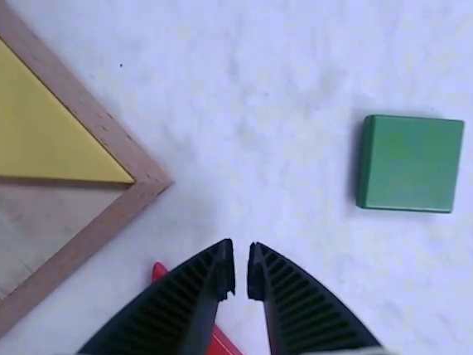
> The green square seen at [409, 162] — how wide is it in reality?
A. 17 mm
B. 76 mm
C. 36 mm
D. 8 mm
C
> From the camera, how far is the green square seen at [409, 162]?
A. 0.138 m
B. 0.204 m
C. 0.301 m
A
